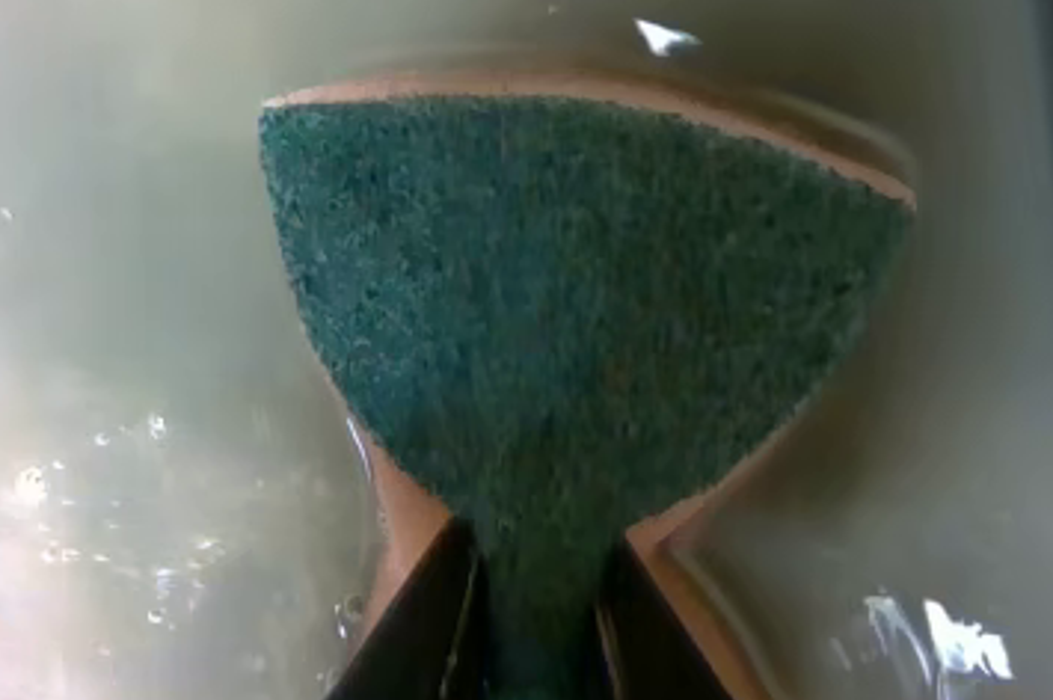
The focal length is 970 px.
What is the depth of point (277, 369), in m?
0.11
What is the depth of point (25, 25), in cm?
10.4
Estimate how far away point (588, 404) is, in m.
0.09
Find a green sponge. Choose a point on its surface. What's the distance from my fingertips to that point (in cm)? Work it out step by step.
Where the fingertips would meet: pixel (526, 572), depth ≈ 9.5 cm
Green sponge: pixel (585, 253), depth ≈ 8.5 cm
Forward = object depth - fingertip depth = 8.5 - 9.5 = -1.0 cm
Right of the fingertips ≈ 0.5 cm
Down from the fingertips ≈ -3.2 cm
Distance = √(forward² + right² + down²) = √((-1.0)² + 0.5² + (-3.2)²) = 3.4 cm
